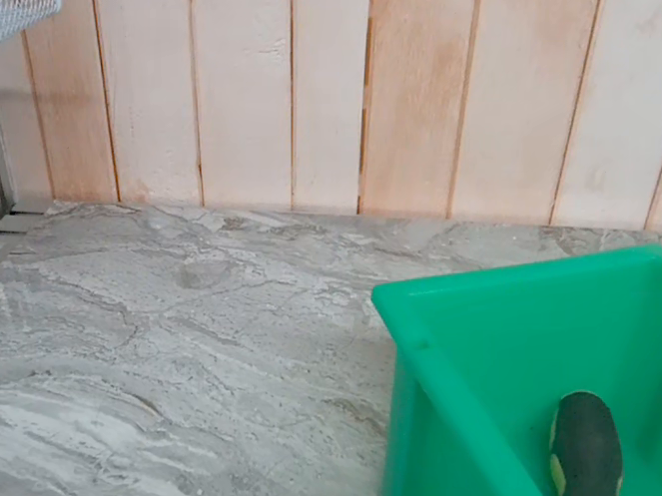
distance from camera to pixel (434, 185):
500 millimeters
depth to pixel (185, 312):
366 millimeters
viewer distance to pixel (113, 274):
395 millimeters
